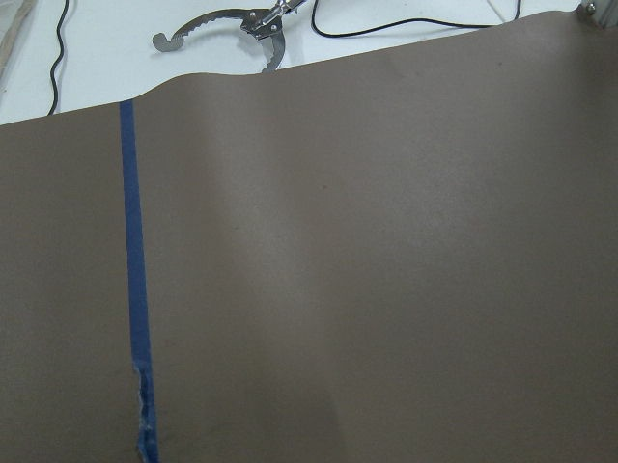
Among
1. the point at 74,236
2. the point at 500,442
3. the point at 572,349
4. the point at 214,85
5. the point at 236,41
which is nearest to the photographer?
the point at 500,442

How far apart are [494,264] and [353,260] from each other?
8.0 centimetres

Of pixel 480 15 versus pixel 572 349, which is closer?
pixel 572 349

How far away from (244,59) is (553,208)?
1.234 feet

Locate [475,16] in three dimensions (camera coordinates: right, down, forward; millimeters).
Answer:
(201, -264, 544)

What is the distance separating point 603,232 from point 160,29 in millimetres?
518

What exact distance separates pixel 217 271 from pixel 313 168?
0.093m

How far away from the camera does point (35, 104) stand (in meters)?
0.487

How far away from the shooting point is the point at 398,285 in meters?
0.253

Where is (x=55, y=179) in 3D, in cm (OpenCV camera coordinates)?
(-17.0, -3.6, 30.0)

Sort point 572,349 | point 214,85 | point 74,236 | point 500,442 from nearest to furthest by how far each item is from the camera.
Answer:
point 500,442
point 572,349
point 74,236
point 214,85

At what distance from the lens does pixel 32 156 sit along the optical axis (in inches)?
12.24

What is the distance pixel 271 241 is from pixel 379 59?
0.179 metres

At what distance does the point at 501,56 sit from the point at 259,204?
22.5 centimetres

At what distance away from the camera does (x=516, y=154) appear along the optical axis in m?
0.297

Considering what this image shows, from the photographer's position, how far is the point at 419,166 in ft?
0.968

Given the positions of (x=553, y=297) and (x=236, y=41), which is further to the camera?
(x=236, y=41)

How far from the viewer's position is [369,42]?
20.68 inches

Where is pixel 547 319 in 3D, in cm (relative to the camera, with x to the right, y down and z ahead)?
(12.7, 4.6, 24.0)

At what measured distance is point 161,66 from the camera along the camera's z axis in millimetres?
513

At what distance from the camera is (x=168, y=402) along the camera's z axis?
0.225 m

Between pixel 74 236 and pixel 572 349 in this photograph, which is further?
pixel 74 236

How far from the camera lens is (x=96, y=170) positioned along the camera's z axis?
0.302 metres
